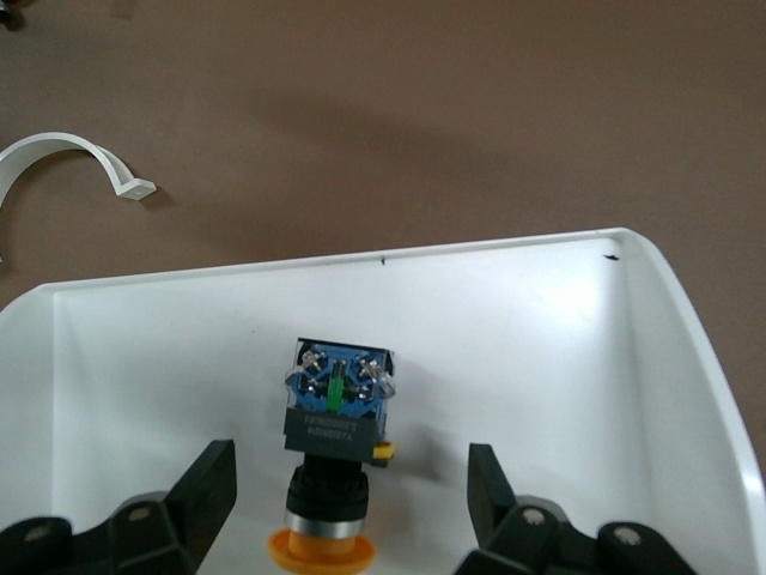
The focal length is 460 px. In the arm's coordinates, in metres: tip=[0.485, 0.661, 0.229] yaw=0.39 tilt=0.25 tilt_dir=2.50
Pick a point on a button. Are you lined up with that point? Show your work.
Button: pixel (335, 437)
Going straight down, the gripper lands at: (355, 458)
Error right in the image ≈ -0.006 m
Error up in the image ≈ 0.008 m
Image right, in the arm's axes = (cos(yaw), sin(yaw)) = (cos(0.39), sin(0.39)) = (0.925, 0.380)
Image up, in the arm's axes = (-sin(yaw), cos(yaw)) = (-0.380, 0.925)
Move = error right * image right + error up * image up = -0.006 * (0.925, 0.380) + 0.008 * (-0.380, 0.925) = (-0.009, 0.005) m
New position = tip + move = (0.485, 0.661) + (-0.009, 0.005) = (0.476, 0.666) m
Distance to move = sqrt((-0.009)^2 + 0.005^2) = 0.010 m
Lined up (within 0.02 m)? 0.010 < 0.02, so yes
